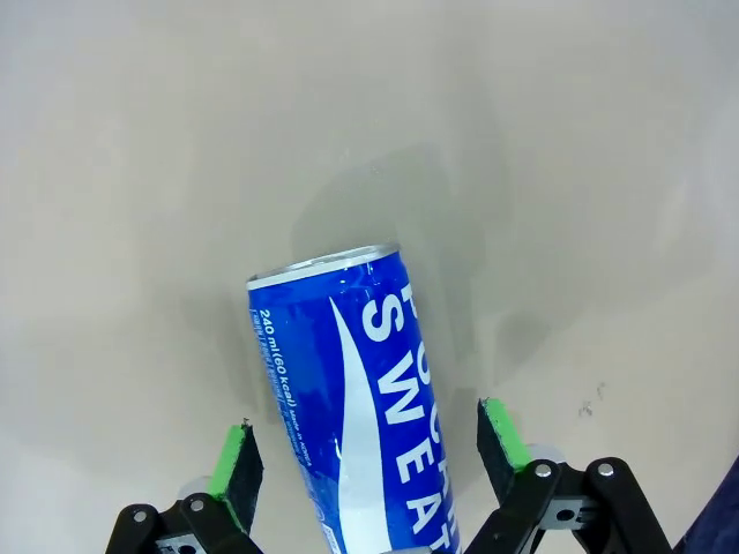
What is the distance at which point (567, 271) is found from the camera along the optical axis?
0.170 m

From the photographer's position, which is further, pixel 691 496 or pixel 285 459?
pixel 691 496

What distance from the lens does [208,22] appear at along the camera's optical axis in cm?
13.9

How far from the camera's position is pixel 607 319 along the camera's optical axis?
176mm

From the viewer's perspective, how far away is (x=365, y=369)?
0.368 ft

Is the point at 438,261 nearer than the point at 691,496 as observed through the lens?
Yes

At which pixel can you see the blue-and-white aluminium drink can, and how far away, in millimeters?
[348,382], 112 millimeters

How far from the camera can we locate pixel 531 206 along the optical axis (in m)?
0.164

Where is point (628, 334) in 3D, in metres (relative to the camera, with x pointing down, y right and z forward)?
(0.024, 0.130, 0.179)

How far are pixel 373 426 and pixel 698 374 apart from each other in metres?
0.213

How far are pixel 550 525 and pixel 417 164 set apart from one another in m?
0.135

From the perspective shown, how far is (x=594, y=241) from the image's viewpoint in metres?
0.170

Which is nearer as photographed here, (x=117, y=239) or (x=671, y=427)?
(x=117, y=239)

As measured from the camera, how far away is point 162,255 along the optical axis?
0.151 metres

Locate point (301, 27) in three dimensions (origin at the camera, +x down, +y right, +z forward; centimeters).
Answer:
(-10.5, -2.7, 14.4)

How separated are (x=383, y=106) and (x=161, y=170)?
0.092 m

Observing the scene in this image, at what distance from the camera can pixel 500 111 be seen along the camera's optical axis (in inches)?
6.19

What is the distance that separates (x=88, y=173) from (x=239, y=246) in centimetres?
7.7
